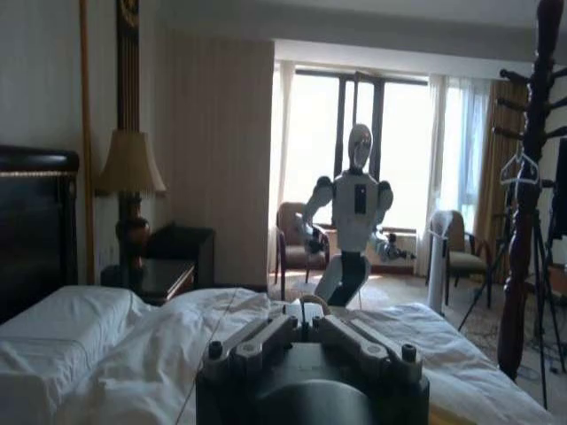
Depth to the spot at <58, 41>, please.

I'd say 5.0 ft.

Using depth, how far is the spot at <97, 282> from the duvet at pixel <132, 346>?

Approximately 3.7 ft.

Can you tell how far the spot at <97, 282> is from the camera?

Its depth is about 6.2 ft.

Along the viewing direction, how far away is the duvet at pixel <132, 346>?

Its depth is about 3.4 ft.

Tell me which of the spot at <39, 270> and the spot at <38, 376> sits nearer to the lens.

The spot at <38, 376>, I think.

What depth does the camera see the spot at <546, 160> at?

Approximately 13.3 ft.

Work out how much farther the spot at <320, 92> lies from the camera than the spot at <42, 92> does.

The gap is 10.2 ft.

